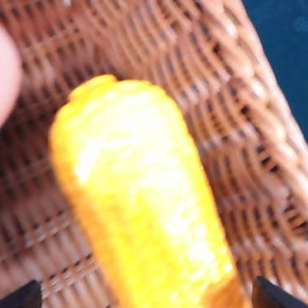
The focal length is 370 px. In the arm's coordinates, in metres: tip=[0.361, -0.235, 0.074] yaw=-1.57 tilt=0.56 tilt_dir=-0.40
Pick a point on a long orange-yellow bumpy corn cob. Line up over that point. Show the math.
Long orange-yellow bumpy corn cob: pixel (154, 257)
Going straight down, the gripper lands at: (151, 288)
Gap right in the image ≈ -0.001 m
Gap up in the image ≈ 0.010 m
Image right, in the arm's axes = (cos(yaw), sin(yaw)) = (cos(-1.57), sin(-1.57)) = (0.001, -1.000)
Image up, in the arm's axes = (-sin(yaw), cos(yaw)) = (1.000, 0.001)
Move = gap right × image right + gap up × image up = -0.001 × (0.001, -1.000) + 0.010 × (1.000, 0.001) = (0.010, 0.001) m
Goal = tip + move = (0.361, -0.235) + (0.010, 0.001) = (0.371, -0.234) m
Distance to move = √(0.010² + 0.001²) = 0.010 m
Lined up before the move (within 0.02 m)? 0.010 < 0.02, so yes
